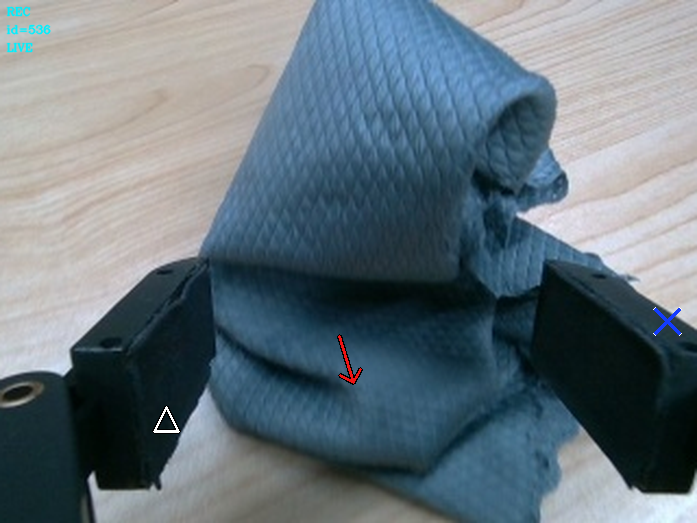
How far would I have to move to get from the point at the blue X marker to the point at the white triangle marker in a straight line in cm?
~8 centimeters
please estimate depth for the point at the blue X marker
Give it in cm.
~7 centimeters
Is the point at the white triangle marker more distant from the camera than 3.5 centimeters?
yep
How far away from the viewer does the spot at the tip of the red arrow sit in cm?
~9 centimeters
